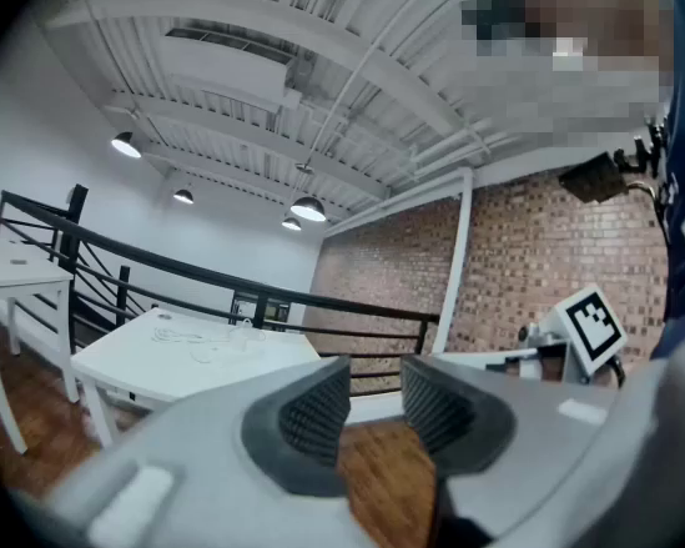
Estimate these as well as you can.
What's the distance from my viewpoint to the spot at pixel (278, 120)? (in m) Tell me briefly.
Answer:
The depth is 2.14 m.
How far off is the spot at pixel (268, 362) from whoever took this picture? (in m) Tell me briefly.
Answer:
About 0.66 m from the camera.
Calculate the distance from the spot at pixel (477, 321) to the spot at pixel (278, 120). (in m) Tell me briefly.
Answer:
Close to 3.39 m.
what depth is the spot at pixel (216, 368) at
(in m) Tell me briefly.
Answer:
Roughly 0.50 m.
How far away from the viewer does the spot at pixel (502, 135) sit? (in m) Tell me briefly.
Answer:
The camera is 1.01 m from the spot at pixel (502, 135).
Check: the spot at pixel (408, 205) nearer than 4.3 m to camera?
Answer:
yes
